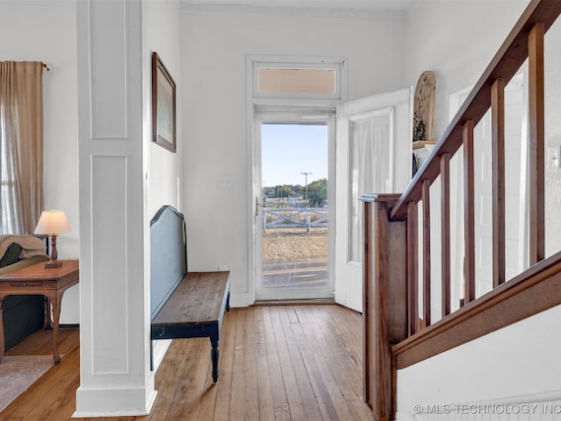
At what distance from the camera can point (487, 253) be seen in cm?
277

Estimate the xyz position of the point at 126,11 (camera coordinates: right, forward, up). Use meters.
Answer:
(-0.78, 1.87, 1.00)

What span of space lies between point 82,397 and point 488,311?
196 centimetres

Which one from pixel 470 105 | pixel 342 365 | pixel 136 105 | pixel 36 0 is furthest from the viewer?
pixel 36 0

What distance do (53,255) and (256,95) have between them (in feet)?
7.42

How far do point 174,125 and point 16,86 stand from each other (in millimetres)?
1347

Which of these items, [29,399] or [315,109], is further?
[315,109]

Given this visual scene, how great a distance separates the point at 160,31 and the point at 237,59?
1171 millimetres

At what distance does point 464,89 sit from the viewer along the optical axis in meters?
2.77

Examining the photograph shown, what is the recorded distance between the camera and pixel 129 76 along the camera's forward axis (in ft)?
6.22

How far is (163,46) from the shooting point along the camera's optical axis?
8.74 feet

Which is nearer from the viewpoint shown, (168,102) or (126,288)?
(126,288)

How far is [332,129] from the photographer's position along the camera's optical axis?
3.84m

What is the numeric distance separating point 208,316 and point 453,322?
1.46 m

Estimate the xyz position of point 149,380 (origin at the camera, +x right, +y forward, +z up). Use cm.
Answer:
(-71, 202, -92)

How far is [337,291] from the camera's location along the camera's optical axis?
380 cm

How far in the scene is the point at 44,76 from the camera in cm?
314

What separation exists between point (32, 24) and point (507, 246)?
4190mm

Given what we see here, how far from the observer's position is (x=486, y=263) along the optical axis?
9.11ft

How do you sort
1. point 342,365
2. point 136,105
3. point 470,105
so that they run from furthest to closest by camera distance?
point 342,365 > point 136,105 > point 470,105

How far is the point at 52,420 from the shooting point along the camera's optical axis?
1858mm

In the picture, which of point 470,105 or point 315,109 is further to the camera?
point 315,109

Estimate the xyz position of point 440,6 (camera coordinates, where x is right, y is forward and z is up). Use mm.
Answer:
(1320, 3087, 1687)
